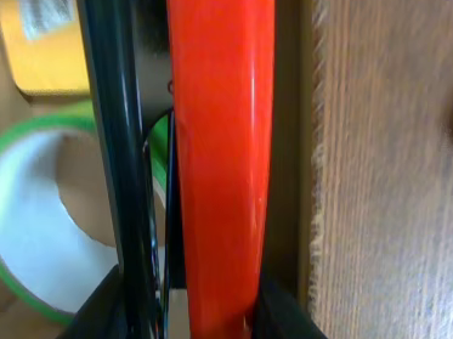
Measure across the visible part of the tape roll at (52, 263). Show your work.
Real size ≈ 8.1 cm
Opposite edges: (26, 122), (59, 319)
Size in pixels = √((59 − 26)² + (319 − 122)²) = 200 px
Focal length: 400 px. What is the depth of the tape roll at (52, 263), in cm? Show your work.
Depth = focal length × real size ÷ size in pixels = 400 × 8.1 ÷ 200 = 16.2 cm
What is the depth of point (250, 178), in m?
0.06
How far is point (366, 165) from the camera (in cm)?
16.7
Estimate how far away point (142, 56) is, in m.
0.06
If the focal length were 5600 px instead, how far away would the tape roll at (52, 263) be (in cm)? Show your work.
Depth = focal length × real size ÷ size in pixels = 5600 × 8.1 ÷ 200 = 226.8 cm
